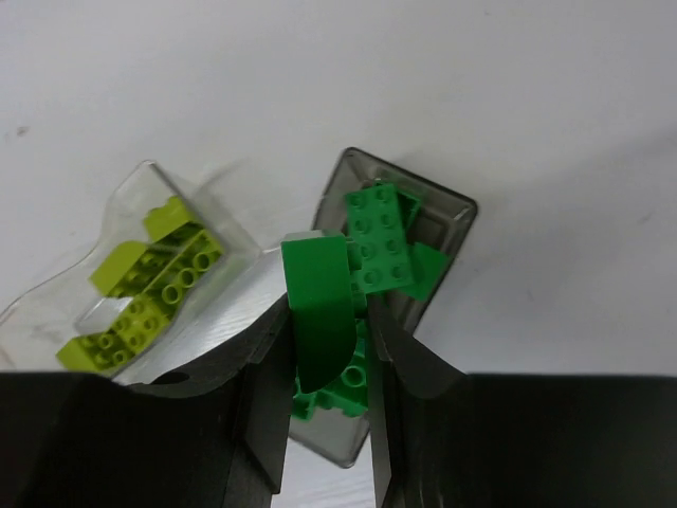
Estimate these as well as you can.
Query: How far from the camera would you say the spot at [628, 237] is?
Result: Approximately 26.2 centimeters.
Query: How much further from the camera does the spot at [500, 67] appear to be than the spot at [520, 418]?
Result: Approximately 24.8 centimeters.
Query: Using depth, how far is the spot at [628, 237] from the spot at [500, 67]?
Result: Approximately 14.0 centimeters.
